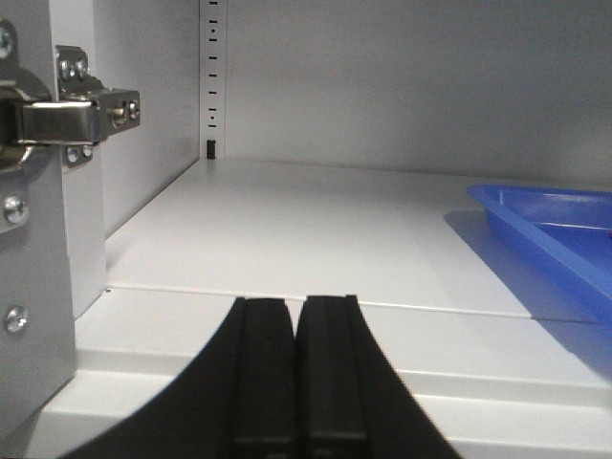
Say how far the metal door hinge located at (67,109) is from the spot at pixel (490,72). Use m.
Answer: About 0.522 metres.
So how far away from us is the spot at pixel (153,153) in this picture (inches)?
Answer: About 15.6 inches.
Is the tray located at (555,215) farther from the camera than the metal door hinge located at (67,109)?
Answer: Yep.
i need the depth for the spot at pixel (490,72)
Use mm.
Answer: About 556 millimetres.
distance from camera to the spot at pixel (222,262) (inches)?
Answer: About 11.3 inches.
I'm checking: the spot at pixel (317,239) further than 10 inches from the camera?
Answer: Yep.
